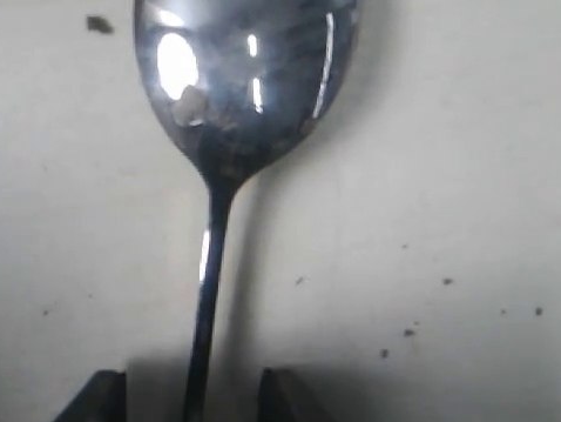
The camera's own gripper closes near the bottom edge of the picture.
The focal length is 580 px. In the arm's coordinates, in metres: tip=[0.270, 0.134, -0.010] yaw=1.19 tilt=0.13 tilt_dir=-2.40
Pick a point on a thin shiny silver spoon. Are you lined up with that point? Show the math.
Thin shiny silver spoon: at (217, 201)
Going straight down, the gripper lands at: (195, 409)
Error right in the image ≈ 0.002 m
Error up in the image ≈ 0.045 m
Image right, in the arm's axes = (cos(yaw), sin(yaw)) = (cos(1.19), sin(1.19)) = (0.372, 0.928)
Image up, in the arm's axes = (-sin(yaw), cos(yaw)) = (-0.928, 0.372)
Move = error right × image right + error up × image up = 0.002 × (0.372, 0.928) + 0.045 × (-0.928, 0.372) = (-0.041, 0.019) m
Goal = tip + move = (0.270, 0.134) + (-0.041, 0.019) = (0.229, 0.153) m
Length of the move = √((-0.041)² + 0.019²) = 0.045 m
Lined up (within 0.02 m)? 0.045 ≥ 0.02, so no
